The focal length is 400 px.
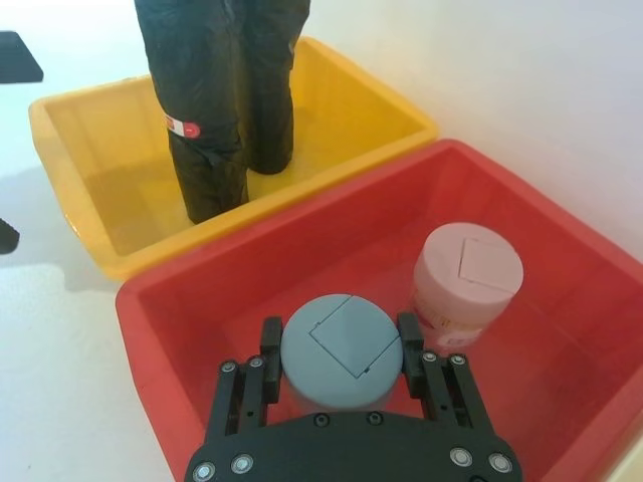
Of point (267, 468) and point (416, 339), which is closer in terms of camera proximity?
point (267, 468)

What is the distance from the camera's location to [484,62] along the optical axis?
0.936 feet

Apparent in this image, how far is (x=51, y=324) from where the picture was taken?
9.42 inches

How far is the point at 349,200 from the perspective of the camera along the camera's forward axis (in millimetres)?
230

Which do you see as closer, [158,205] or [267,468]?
[267,468]

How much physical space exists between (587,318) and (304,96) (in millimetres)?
285

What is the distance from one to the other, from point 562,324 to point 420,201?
0.392ft

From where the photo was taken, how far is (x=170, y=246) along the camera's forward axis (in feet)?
0.627

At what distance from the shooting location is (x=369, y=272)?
269 mm

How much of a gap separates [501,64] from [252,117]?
18.0cm

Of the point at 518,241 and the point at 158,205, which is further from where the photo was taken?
the point at 158,205

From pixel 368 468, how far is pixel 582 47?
265 mm

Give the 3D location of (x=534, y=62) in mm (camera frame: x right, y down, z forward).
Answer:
(140, -118, 258)

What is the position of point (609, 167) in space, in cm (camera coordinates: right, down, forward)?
(18.3, -4.7, 25.0)

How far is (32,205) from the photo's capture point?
28.9 centimetres

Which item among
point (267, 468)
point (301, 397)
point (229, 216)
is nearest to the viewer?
point (267, 468)

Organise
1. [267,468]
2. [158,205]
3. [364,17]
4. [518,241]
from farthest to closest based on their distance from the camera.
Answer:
[364,17] → [158,205] → [518,241] → [267,468]

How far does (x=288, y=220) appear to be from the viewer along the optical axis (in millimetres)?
211

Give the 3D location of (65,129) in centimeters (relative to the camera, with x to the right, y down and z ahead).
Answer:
(-17.2, -7.5, 26.1)

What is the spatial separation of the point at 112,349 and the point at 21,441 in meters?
0.059

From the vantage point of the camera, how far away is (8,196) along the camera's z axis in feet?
0.964

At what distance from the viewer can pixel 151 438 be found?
0.206 meters

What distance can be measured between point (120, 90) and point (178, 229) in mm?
102
